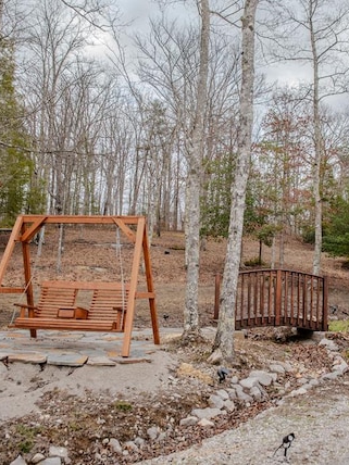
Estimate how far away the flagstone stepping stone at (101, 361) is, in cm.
410.5
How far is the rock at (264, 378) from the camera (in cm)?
482.0
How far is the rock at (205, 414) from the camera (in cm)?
373.7
